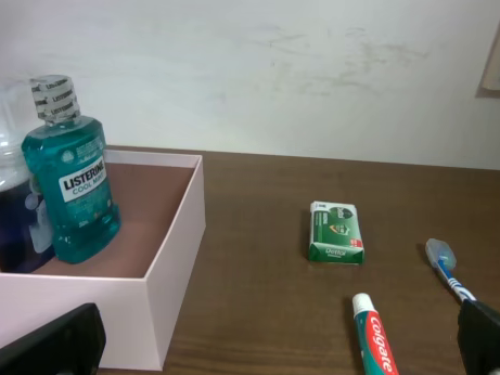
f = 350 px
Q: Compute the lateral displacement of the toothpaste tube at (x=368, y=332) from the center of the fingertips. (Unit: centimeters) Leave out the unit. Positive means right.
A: 7.5
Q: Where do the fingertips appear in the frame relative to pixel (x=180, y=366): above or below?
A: above
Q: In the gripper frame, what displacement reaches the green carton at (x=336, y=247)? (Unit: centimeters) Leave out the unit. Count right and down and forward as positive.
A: 6.5, 13.1, 23.8
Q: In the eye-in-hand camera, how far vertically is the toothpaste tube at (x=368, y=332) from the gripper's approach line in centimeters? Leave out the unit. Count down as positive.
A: 14.4
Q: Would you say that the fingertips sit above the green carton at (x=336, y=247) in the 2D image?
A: no
